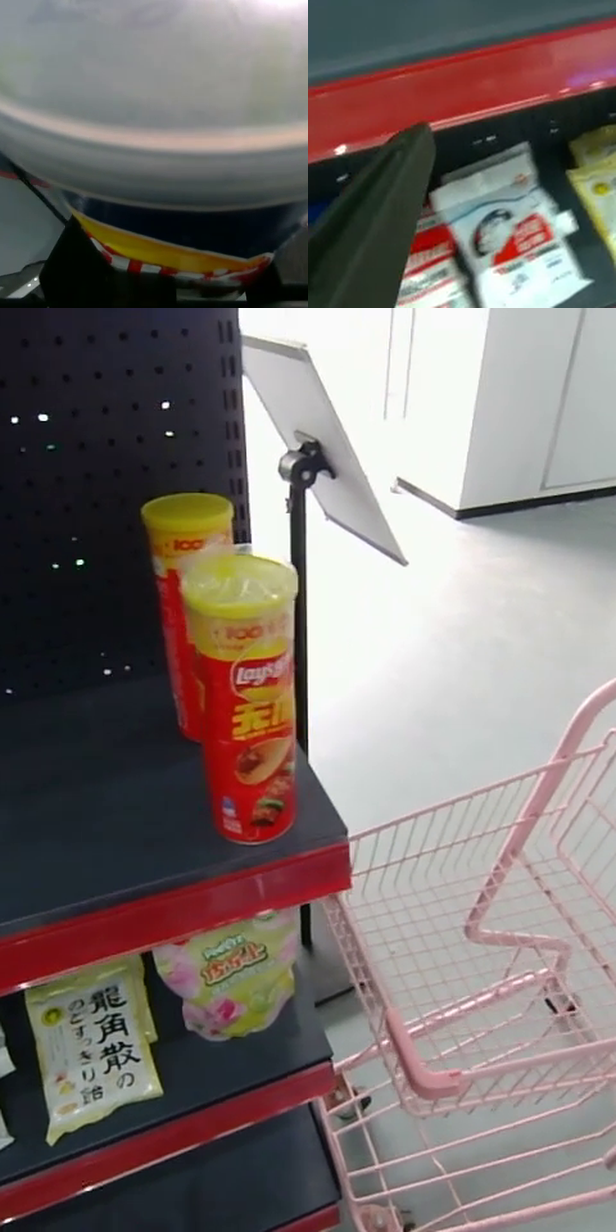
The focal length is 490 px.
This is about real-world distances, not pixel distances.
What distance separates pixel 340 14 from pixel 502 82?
121 millimetres

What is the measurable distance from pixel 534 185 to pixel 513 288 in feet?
0.480

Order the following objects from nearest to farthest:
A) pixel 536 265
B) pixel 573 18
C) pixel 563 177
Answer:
pixel 573 18 → pixel 536 265 → pixel 563 177

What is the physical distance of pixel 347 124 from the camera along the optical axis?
298 millimetres

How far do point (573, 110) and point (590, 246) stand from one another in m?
0.214

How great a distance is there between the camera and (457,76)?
290 mm

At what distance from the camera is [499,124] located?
0.729 m

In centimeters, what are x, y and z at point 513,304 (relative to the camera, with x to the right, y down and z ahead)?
(6.3, 18.2, 59.1)

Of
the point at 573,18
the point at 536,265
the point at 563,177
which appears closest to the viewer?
the point at 573,18

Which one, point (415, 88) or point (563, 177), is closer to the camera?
point (415, 88)

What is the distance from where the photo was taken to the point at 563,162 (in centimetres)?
74.4

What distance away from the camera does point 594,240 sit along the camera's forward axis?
2.086 ft

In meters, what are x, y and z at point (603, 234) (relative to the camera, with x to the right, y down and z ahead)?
(0.187, 0.108, 0.629)

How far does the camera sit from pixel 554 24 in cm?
28.5

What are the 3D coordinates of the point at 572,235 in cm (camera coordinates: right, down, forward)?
(14.9, 11.2, 65.0)

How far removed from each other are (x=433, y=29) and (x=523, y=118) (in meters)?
0.437

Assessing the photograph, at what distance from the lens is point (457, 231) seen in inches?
25.48

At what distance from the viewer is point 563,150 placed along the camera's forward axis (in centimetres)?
76.1

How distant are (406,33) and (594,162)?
46.3 cm

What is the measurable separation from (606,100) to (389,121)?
1.663 feet

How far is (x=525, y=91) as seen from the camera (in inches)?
11.57

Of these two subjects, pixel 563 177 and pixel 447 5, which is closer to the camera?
pixel 447 5

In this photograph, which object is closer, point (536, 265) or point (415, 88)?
point (415, 88)
